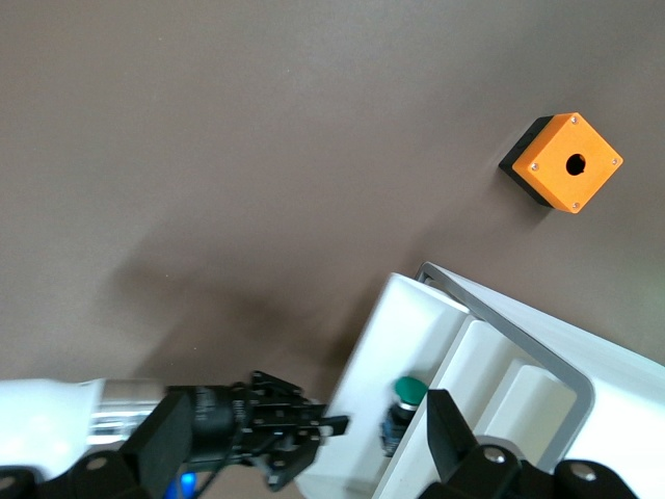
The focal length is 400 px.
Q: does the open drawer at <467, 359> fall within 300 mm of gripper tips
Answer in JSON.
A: {"result": true}
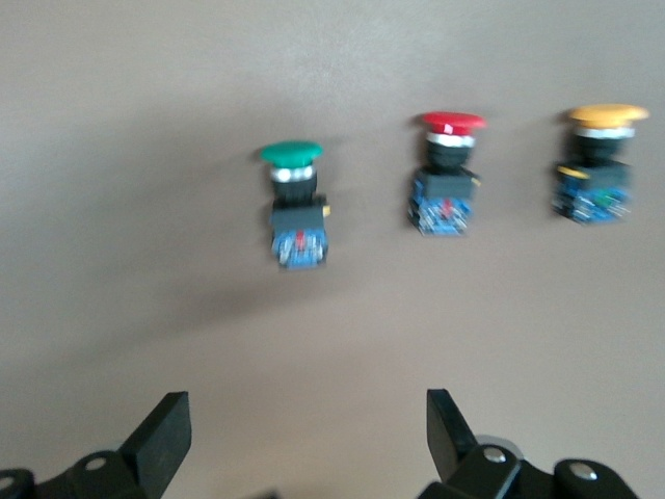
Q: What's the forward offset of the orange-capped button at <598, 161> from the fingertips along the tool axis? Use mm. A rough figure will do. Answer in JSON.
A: {"result_mm": 118}
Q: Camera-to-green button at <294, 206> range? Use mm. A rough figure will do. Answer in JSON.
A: {"result_mm": 253}
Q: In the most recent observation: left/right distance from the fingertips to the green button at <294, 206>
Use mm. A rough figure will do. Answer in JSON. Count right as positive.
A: {"right_mm": -14}
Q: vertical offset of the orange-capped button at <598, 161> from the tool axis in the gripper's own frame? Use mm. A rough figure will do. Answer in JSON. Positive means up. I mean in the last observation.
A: {"up_mm": 107}
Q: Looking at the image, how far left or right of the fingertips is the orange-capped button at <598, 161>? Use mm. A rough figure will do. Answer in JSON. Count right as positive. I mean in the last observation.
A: {"right_mm": 190}
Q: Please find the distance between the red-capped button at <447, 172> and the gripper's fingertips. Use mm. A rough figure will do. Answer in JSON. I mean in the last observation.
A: {"result_mm": 169}
